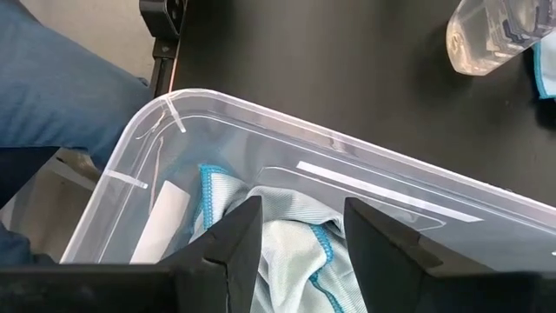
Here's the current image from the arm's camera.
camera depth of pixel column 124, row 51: 47.8 in
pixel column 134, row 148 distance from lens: 5.0 in
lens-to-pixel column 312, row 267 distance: 7.1 in
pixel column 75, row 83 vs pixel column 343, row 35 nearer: pixel column 343, row 35
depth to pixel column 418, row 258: 2.4 in
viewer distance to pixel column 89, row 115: 21.7 in
